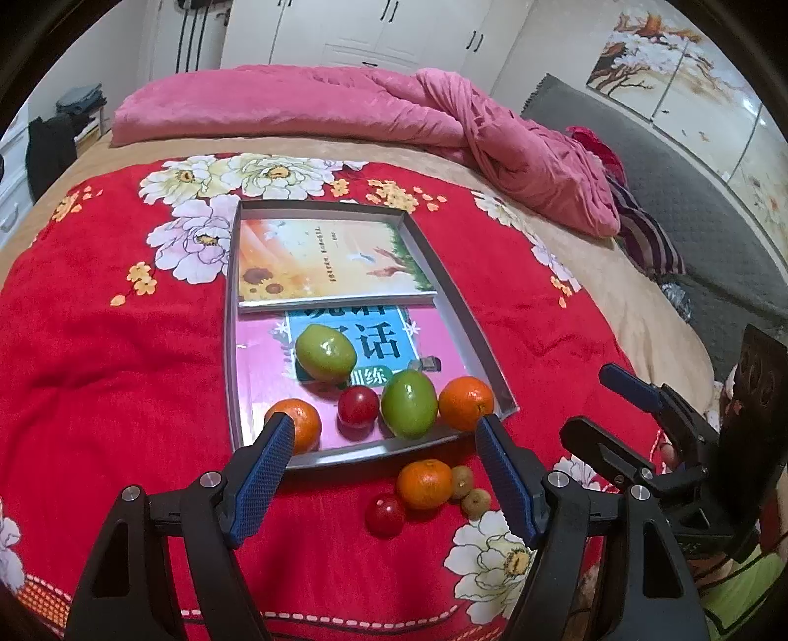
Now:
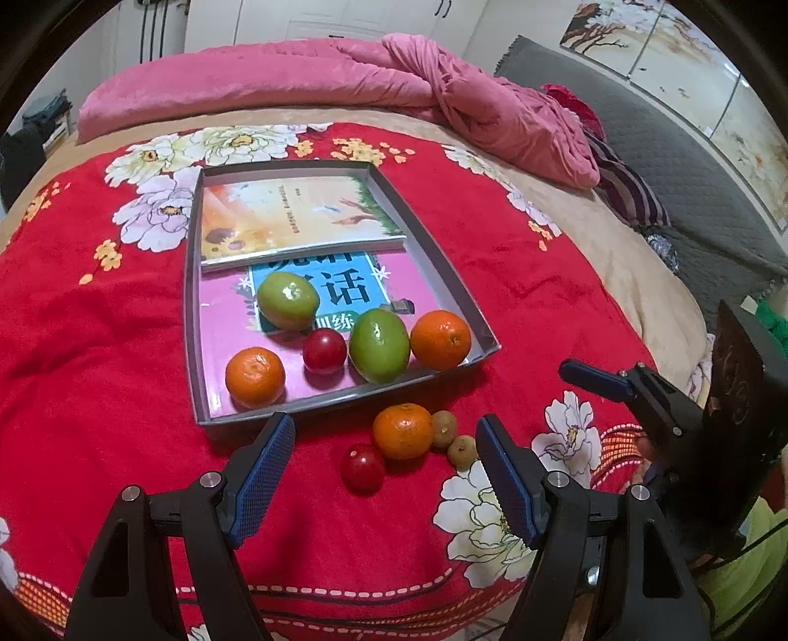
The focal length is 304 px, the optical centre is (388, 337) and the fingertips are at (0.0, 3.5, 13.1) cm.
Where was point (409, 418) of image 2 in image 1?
[432, 474]
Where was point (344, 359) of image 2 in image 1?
[376, 415]
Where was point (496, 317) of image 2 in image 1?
[515, 377]
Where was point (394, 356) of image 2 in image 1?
[423, 416]
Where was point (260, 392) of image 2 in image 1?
[297, 442]
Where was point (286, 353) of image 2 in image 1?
[321, 404]
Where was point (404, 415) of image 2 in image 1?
[427, 471]
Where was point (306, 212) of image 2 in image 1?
[342, 259]
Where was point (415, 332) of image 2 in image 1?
[444, 395]
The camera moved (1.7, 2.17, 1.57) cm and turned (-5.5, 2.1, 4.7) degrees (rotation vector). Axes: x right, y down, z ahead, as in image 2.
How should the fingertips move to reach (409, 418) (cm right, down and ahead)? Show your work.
Match in image 1: (432, 474)
Lens distortion: too large to triangulate
Estimated depth ≈ 18.6 cm
Right of the camera = (x − centre x) × depth / focal length = (409 − 388) × 18.6 / 304 = 1.3 cm
Down from the camera = (y − centre y) × depth / focal length = (418 − 337) × 18.6 / 304 = 5.0 cm
From the fingertips = (right, down, depth) − fingertips = (1.3, 5.0, 18.6) − (0.0, 3.5, 13.1) = (1.3, 1.5, 5.5) cm
Would closing now pinch that exact spot? no
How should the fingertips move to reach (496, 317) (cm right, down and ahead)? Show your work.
Match in image 1: (515, 377)
Lens distortion: too large to triangulate
Estimated depth ≈ 29.8 cm
Right of the camera ≈ 11.1 cm
Down from the camera ≈ -2.0 cm
From the fingertips = (right, down, depth) − fingertips = (11.1, -2.0, 29.8) − (0.0, 3.5, 13.1) = (11.1, -5.5, 16.7) cm
Would closing now pinch that exact spot? no
